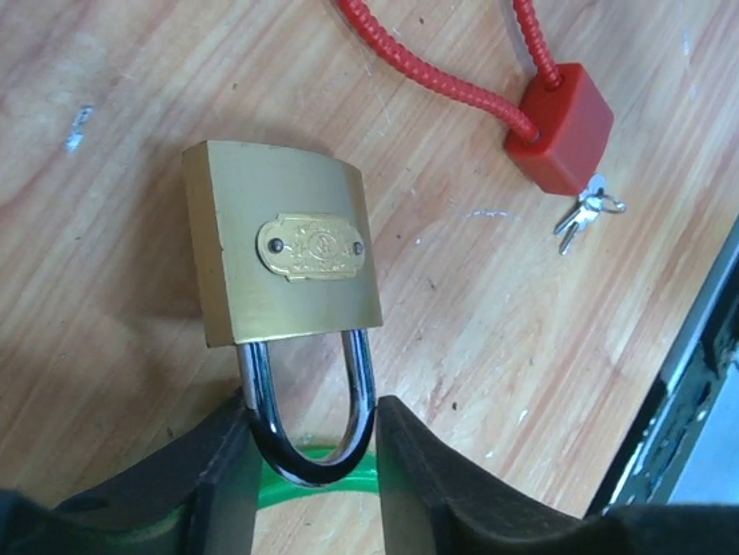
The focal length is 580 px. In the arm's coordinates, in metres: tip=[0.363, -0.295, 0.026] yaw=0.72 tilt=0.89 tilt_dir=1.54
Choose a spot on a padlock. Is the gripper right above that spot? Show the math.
Padlock: at (275, 197)
Where the gripper would land: (287, 384)
Gap right in the picture ≈ -0.020 m
Gap up in the picture ≈ 0.051 m
Picture right, in the arm's axes = (cos(yaw), sin(yaw)) = (cos(0.72), sin(0.72)) = (0.752, 0.659)
Picture up, in the arm's axes = (-sin(yaw), cos(yaw)) = (-0.659, 0.752)
Move = gap right × picture right + gap up × picture up = -0.020 × (0.752, 0.659) + 0.051 × (-0.659, 0.752) = (-0.049, 0.025) m
New position = tip + move = (0.363, -0.295) + (-0.049, 0.025) = (0.314, -0.270) m
Distance to move = √((-0.049)² + 0.025²) = 0.055 m
Lined up (within 0.02 m)? 0.055 ≥ 0.02, so no
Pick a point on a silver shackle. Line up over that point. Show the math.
Silver shackle: at (304, 471)
Where the gripper would land: (287, 384)
Gap right in the picture ≈ -0.019 m (as if seen from straight overhead; perspective puts the point's pixel right of the landing spot)
Gap up in the picture ≈ -0.006 m
Picture right, in the arm's axes = (cos(yaw), sin(yaw)) = (cos(0.72), sin(0.72)) = (0.752, 0.659)
Picture up, in the arm's axes = (-sin(yaw), cos(yaw)) = (-0.659, 0.752)
Move = gap right × picture right + gap up × picture up = -0.019 × (0.752, 0.659) + (-0.006) × (-0.659, 0.752) = (-0.010, -0.017) m
New position = tip + move = (0.363, -0.295) + (-0.010, -0.017) = (0.353, -0.312) m
Distance to move = √((-0.010)² + (-0.017)²) = 0.01972 m
Lined up before moving (within 0.02 m)? 0.01972 < 0.02, so yes
